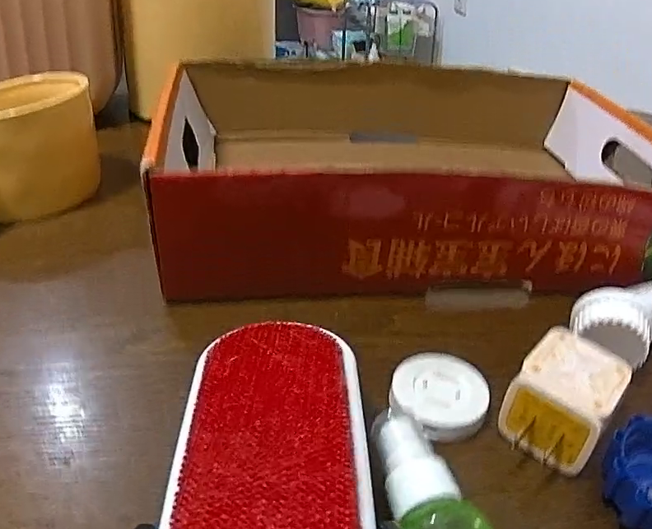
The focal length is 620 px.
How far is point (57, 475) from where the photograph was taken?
0.662 ft

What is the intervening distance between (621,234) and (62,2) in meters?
0.44

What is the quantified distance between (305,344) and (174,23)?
389 millimetres

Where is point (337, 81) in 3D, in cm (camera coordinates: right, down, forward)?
(1.1, -14.5, 47.2)

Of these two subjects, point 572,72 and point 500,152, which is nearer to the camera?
point 500,152

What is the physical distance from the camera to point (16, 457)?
0.21 meters

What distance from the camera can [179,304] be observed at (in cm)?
29.5

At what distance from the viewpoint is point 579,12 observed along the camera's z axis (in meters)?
1.27

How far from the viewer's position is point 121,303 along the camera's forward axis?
0.29 meters

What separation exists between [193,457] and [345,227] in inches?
6.03

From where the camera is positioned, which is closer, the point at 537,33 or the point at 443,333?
the point at 443,333

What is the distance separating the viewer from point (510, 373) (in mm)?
266

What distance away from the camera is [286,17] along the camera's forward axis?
2906mm

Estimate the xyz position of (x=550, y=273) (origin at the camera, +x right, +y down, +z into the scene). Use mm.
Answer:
(119, 1, 314)

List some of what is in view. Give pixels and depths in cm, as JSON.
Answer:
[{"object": "white round lid", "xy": [440, 394], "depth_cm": 23.7}, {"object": "green spray bottle", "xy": [443, 513], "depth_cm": 16.5}, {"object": "open red cardboard box", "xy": [436, 239], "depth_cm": 29.1}, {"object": "cream plug adapter", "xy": [562, 407], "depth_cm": 20.8}, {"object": "yellow mug", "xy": [20, 152], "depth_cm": 34.4}, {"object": "lint brush", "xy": [266, 468], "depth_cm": 14.6}]

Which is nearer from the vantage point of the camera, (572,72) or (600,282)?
(600,282)

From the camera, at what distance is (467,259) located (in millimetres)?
302

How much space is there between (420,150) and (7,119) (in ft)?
1.01
